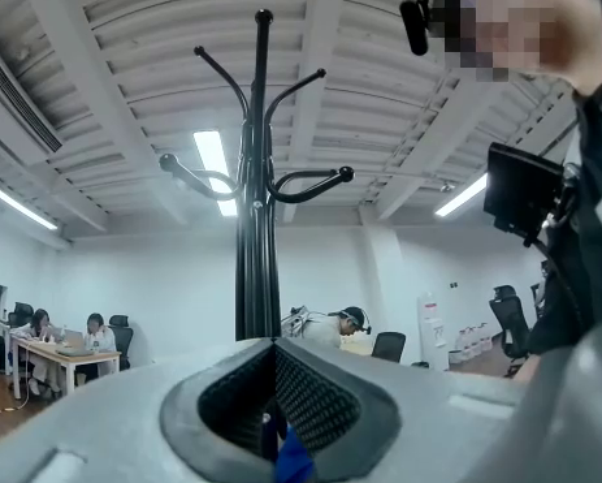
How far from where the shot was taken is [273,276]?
0.730ft

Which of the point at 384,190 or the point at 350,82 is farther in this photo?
the point at 384,190

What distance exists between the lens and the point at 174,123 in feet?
5.094

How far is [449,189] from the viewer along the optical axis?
7.643 feet

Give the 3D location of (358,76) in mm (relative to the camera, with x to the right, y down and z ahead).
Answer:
(550, -1467, 1445)

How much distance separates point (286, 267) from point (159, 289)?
2.026 meters

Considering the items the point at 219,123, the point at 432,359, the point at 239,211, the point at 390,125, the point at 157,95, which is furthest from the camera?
the point at 432,359

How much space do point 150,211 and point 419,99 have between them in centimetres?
418.0

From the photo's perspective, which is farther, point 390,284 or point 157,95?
point 390,284

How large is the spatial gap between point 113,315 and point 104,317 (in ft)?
0.890

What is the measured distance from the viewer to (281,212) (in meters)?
3.255

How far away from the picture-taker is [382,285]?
2.938 metres

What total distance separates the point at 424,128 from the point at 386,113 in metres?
0.600

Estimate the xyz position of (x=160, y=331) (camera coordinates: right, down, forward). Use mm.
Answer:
(-2038, 1345, 2303)

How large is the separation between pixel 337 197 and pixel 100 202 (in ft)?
13.321

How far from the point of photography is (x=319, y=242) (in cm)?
323.9

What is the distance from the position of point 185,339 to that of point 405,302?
338.8cm

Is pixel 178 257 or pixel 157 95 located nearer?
pixel 157 95

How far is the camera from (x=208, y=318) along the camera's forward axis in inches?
99.58

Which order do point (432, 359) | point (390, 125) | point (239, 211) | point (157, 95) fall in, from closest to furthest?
1. point (239, 211)
2. point (157, 95)
3. point (390, 125)
4. point (432, 359)

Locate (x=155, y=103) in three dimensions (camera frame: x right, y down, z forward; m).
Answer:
(-1.304, -1.301, 1.296)

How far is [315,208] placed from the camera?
11.218 feet

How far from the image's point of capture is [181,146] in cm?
184.2
